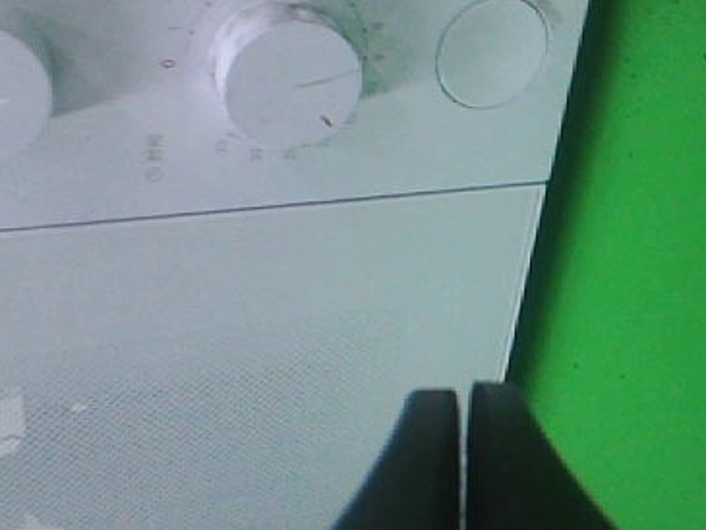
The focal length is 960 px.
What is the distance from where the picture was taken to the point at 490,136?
0.288 metres

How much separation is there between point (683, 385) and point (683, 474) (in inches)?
1.08

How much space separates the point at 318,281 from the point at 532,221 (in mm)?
73

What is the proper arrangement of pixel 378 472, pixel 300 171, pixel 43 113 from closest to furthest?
pixel 378 472 → pixel 43 113 → pixel 300 171

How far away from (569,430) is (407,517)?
0.898ft

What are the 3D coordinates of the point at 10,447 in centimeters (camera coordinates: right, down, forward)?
(-10.1, 5.4, 30.5)

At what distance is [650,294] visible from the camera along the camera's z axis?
290 millimetres

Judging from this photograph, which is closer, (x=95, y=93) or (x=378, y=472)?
(x=378, y=472)

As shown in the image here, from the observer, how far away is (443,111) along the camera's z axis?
27.8cm

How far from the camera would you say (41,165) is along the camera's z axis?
25.4 cm

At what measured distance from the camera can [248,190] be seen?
275 mm

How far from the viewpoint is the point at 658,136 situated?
0.903 feet

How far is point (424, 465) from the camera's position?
97mm

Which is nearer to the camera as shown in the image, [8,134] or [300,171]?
[8,134]

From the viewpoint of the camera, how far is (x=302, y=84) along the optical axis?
0.797 feet

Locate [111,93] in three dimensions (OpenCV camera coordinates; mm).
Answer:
(-60, -43, 248)

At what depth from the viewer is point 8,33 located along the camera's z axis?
0.723ft

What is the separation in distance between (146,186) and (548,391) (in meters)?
0.172

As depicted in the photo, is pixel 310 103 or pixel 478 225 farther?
pixel 478 225

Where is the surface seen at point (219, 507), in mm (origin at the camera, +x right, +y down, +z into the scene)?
(-45, 84, 348)

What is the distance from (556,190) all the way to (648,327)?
0.065m

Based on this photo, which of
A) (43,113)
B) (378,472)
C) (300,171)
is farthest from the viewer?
(300,171)
